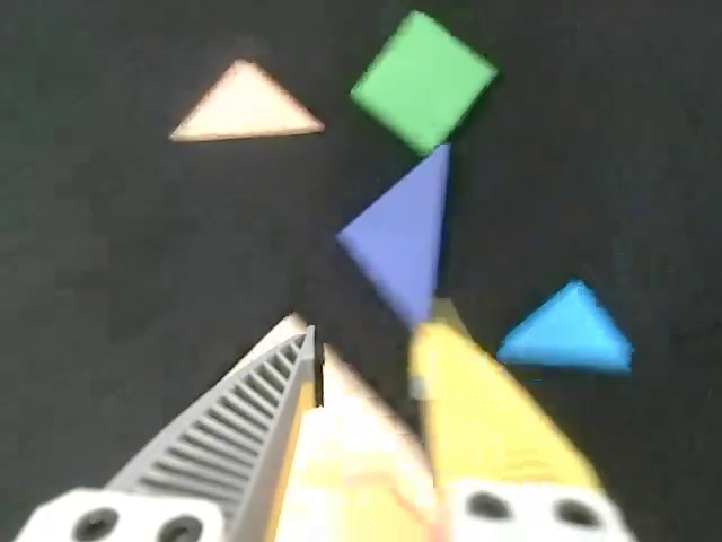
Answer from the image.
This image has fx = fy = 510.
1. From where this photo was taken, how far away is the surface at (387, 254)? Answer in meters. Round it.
0.18
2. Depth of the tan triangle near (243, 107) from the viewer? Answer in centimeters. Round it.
18
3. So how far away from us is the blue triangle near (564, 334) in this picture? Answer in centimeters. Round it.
18
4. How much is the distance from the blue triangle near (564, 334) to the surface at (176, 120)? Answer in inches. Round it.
6
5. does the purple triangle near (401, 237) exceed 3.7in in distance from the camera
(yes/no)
Yes.
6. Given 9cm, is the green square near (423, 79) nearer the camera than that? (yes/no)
No.
